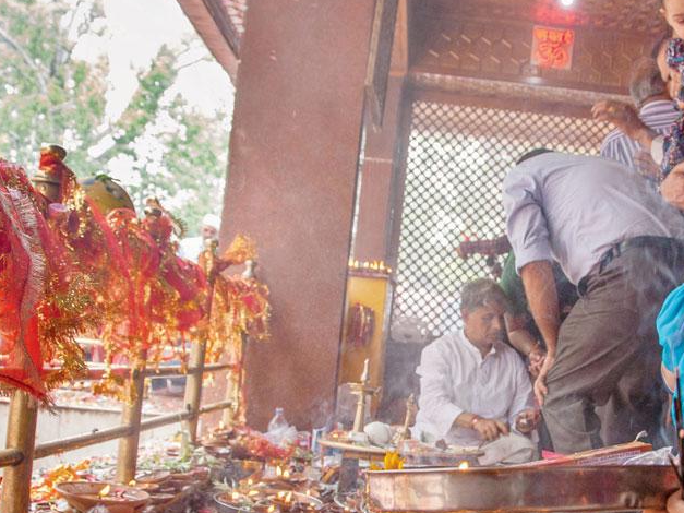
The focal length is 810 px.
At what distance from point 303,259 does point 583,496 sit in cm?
530

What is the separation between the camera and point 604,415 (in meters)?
4.47

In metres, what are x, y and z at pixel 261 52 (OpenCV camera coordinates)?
(-0.58, -1.52, 6.37)

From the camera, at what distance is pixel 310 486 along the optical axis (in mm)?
4681

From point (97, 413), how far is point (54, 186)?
6.71 metres

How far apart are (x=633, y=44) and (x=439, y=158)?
8.73ft

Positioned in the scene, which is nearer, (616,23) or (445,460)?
(445,460)

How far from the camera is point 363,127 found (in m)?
6.29

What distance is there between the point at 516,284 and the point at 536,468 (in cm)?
572

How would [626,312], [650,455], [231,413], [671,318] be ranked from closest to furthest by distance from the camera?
1. [650,455]
2. [671,318]
3. [626,312]
4. [231,413]

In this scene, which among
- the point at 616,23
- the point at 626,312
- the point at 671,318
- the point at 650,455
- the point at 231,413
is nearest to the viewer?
the point at 650,455

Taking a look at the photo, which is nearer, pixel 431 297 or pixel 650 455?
pixel 650 455

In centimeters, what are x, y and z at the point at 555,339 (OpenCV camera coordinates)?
(138, 54, 506)

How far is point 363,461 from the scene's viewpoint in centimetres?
503

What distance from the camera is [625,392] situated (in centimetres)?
441

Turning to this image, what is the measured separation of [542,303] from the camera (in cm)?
511

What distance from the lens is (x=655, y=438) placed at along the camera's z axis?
452 centimetres

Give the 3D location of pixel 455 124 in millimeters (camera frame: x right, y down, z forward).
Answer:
(1410, -1617, 9960)

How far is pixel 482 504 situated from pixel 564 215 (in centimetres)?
414

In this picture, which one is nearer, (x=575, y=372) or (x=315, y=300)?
(x=575, y=372)

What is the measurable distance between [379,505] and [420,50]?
8.68m

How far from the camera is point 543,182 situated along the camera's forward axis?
5026mm

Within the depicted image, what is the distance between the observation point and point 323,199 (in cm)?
622
